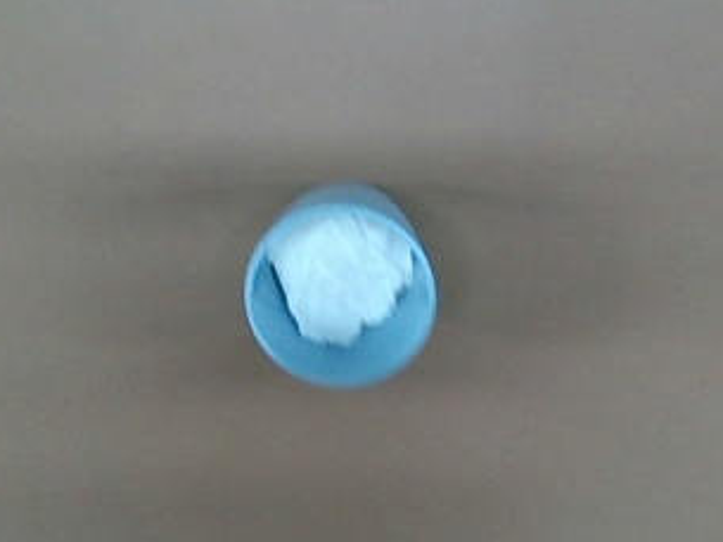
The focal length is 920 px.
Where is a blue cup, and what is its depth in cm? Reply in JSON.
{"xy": [387, 346], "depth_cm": 41.8}
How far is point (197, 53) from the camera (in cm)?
45.3
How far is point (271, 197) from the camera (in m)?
0.47
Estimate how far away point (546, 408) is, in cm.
50.6
